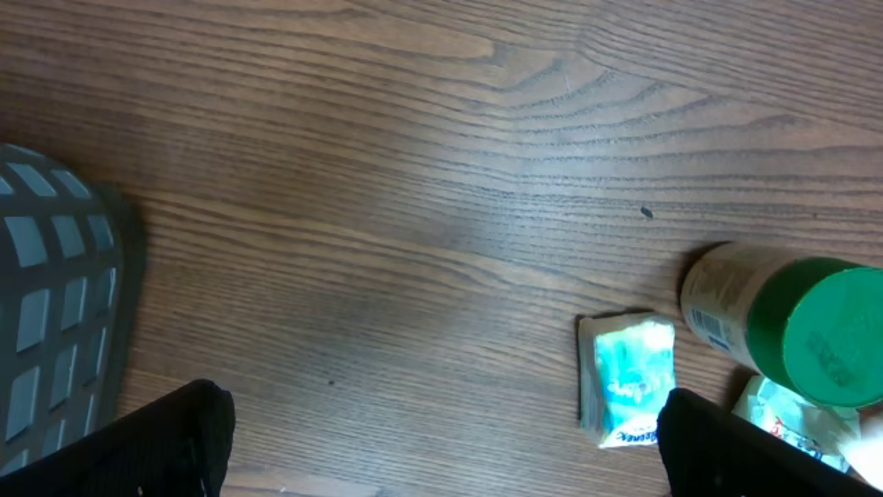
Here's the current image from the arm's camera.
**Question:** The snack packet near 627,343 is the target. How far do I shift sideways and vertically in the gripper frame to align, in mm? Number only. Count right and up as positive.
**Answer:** 104, -85

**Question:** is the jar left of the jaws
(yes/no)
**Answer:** no

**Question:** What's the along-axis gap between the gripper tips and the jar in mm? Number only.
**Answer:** 97

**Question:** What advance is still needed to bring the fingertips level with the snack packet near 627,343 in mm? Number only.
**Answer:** 132

